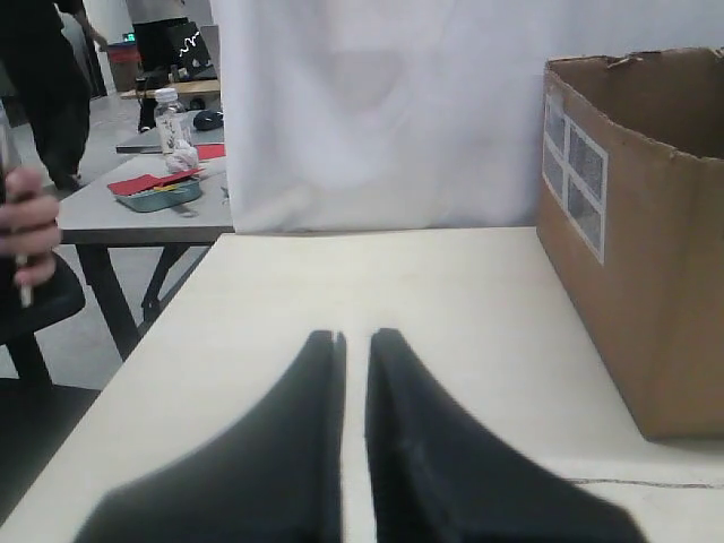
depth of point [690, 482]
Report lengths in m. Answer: 0.335 m
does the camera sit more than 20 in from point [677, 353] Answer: No
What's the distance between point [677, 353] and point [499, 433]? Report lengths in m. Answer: 0.123 m
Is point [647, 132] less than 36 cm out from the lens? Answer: No
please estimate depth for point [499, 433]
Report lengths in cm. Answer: 38.3 cm
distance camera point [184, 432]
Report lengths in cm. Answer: 40.8 cm
